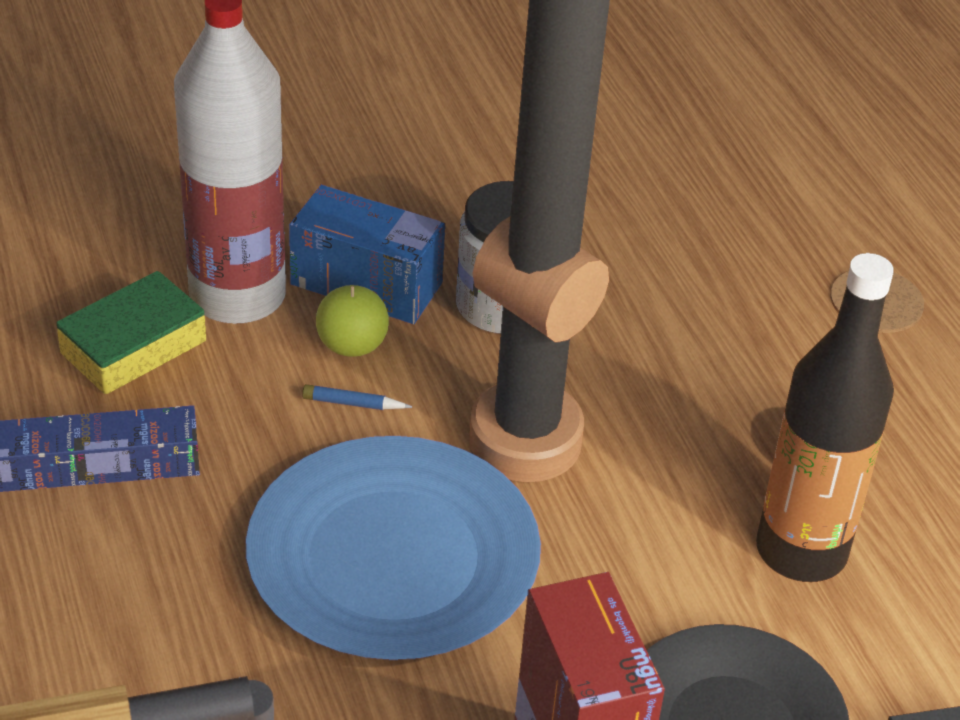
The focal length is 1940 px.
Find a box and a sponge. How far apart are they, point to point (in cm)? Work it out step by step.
Box: at (367, 250), depth ≈ 171.9 cm
Sponge: at (131, 331), depth ≈ 167.8 cm
Gap across the image ≈ 21.4 cm
Depth gap = 171.9 − 167.8 = 4.1 cm
Straight-line distance = √(gap across the image² + depth gap²) = √(21.4² + 4.1²) = 21.8 cm
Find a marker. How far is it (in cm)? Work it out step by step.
Pixel: (350, 398)
Opposite edges: (303, 391), (411, 407)
Apparent span = √((411 − 303)² + (407 − 391)²) = 109 px
Actual span ≈ 9.4 cm
Distance from the camera = focal length × actual span ÷ apparent span = 1940 × 9.4 ÷ 109 = 167.3 cm
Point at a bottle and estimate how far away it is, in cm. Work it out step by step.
Pixel: (231, 170)
Opposite edges: (179, 162), (281, 159)
Apparent span = √((281 − 179)² + (162 − 159)²) = 102 px
Actual span ≈ 8.6 cm
Distance from the camera = focal length × actual span ÷ apparent span = 1940 × 8.6 ÷ 102 = 163.6 cm
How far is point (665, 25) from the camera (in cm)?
212.6
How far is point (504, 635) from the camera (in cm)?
150.5
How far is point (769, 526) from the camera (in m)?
1.55
